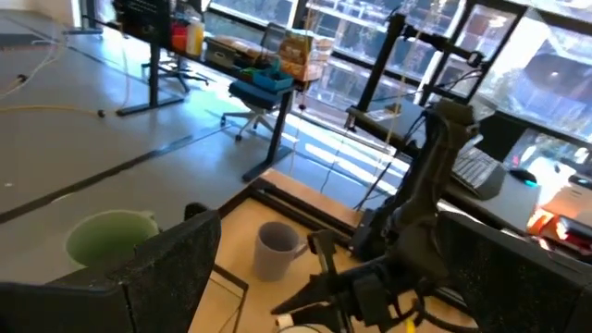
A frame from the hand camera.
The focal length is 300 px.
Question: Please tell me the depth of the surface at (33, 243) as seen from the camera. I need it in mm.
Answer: approx. 1343 millimetres

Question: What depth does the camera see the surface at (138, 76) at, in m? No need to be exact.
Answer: approx. 3.14 metres

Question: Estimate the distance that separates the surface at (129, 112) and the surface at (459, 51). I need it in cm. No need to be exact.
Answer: approx. 244 centimetres

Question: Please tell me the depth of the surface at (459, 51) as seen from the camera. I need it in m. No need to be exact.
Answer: approx. 1.13 metres

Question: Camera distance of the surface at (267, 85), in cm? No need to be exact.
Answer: approx. 198 centimetres

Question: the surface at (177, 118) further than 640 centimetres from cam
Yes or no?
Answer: no

